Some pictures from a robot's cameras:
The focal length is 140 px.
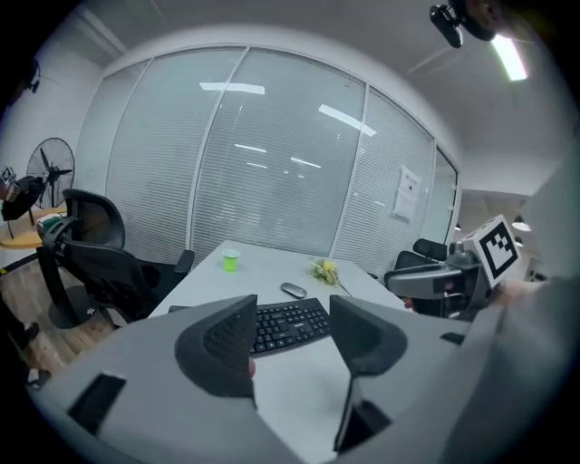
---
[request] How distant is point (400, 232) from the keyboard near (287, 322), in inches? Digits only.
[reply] 52.5
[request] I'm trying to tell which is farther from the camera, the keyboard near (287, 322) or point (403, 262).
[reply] point (403, 262)
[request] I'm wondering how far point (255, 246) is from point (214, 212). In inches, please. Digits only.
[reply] 14.1
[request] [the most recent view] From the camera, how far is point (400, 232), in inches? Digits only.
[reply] 43.1
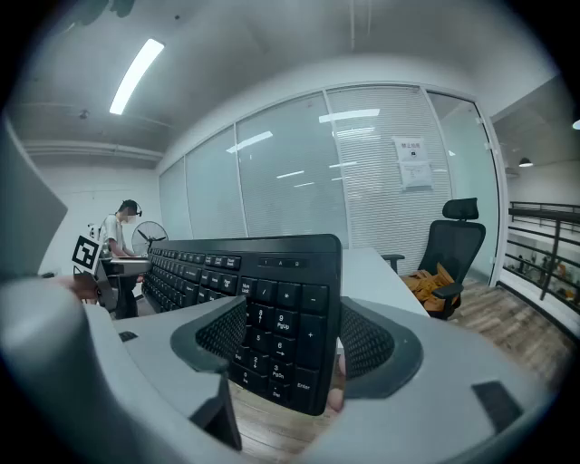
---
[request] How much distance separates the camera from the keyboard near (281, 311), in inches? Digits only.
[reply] 3.7
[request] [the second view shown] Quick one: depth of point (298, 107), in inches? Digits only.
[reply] 41.6
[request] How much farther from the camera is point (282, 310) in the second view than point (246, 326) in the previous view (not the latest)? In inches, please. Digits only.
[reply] 0.8
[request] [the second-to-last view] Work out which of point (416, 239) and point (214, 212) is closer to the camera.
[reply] point (214, 212)
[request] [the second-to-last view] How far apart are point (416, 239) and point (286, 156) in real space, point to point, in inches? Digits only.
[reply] 59.7
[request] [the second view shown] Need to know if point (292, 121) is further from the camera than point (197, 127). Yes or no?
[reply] no
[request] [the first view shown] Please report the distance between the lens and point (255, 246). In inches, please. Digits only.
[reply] 34.0
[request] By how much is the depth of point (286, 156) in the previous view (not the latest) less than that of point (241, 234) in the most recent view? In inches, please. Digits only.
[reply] 26.4
